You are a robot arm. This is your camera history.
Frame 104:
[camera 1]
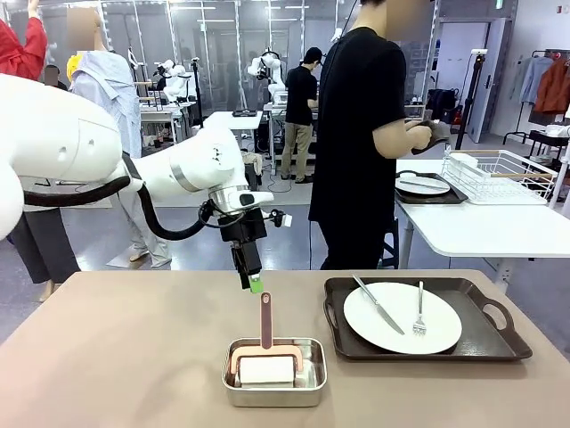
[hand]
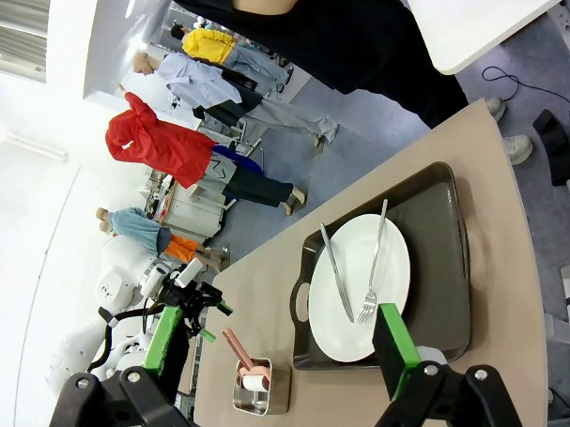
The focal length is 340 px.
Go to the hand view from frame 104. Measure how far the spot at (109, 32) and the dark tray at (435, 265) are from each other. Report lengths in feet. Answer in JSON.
{"estimate_ft": 13.9}
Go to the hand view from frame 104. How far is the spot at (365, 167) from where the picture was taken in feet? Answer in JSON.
{"estimate_ft": 7.0}
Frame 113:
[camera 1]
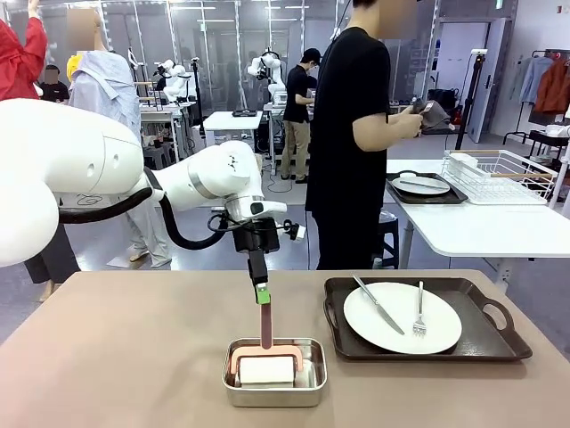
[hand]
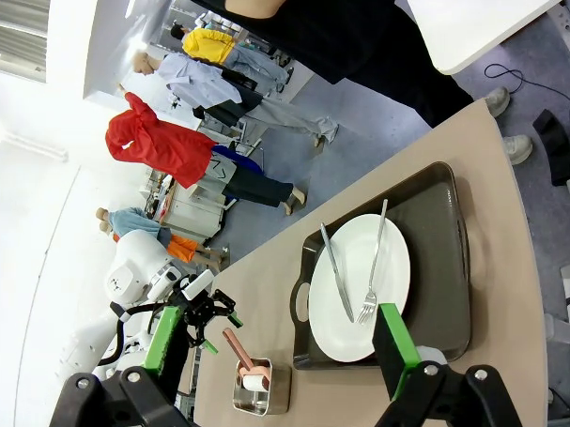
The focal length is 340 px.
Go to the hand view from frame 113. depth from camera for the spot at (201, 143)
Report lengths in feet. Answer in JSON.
{"estimate_ft": 8.4}
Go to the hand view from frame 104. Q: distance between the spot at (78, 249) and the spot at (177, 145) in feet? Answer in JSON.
{"estimate_ft": 10.2}
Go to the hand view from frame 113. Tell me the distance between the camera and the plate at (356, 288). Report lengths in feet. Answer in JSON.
{"estimate_ft": 1.9}
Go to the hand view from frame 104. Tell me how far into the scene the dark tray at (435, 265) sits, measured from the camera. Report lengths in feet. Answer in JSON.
{"estimate_ft": 1.5}
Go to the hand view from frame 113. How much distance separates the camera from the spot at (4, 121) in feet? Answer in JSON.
{"estimate_ft": 12.7}
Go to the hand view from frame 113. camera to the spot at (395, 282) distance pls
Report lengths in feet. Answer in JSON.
{"estimate_ft": 1.6}
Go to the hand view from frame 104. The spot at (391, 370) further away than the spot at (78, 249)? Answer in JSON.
{"estimate": false}
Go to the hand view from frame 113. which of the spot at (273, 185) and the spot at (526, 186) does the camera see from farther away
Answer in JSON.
{"estimate": "spot at (273, 185)"}
